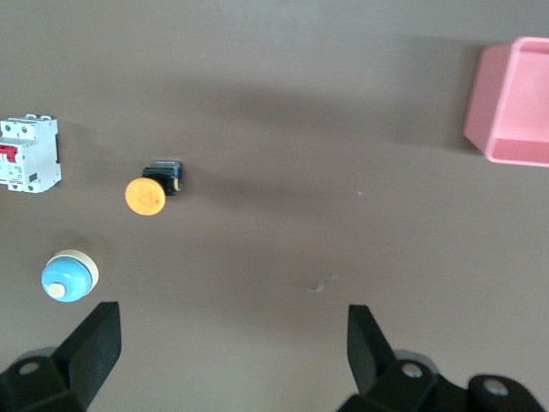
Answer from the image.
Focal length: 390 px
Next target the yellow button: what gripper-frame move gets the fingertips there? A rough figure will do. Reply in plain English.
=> Should be 4 inches left, 1 inch up and 9 inches forward.
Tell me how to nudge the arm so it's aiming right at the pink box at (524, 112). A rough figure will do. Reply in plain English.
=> Shift 11 inches right and 4 inches up.
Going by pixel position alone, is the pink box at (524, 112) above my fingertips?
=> Yes.
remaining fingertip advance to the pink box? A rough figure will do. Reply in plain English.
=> 10 inches forward.
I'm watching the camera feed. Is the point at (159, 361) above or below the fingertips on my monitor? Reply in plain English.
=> The point at (159, 361) appears below the fingertips in the camera image.
